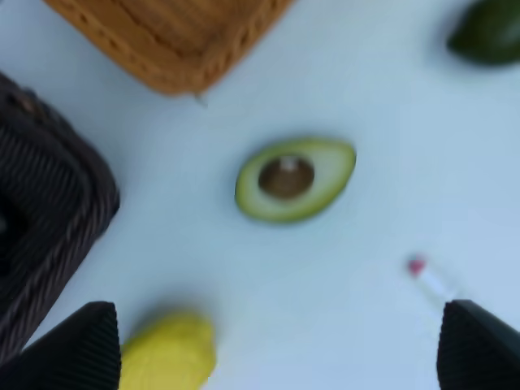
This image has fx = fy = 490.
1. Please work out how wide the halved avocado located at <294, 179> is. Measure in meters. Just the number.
0.080
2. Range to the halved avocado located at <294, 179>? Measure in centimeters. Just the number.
33.8
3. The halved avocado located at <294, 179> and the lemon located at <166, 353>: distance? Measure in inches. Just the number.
5.7
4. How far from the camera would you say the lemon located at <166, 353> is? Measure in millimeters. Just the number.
334
